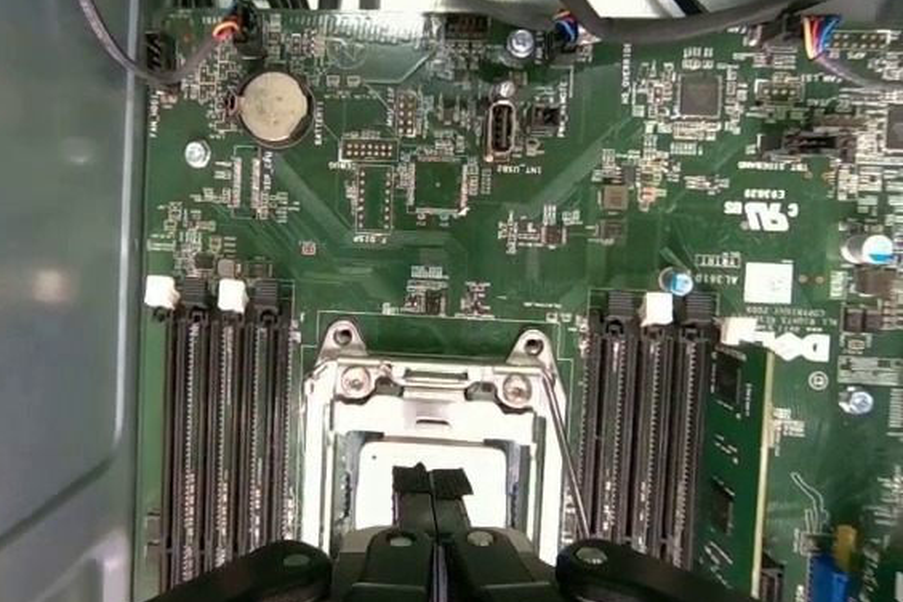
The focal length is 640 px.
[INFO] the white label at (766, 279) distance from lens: 0.181 m
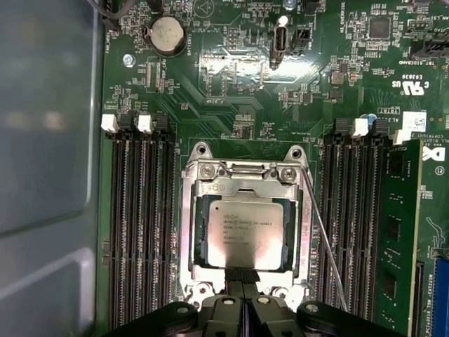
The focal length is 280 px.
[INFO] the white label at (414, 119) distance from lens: 0.158 m
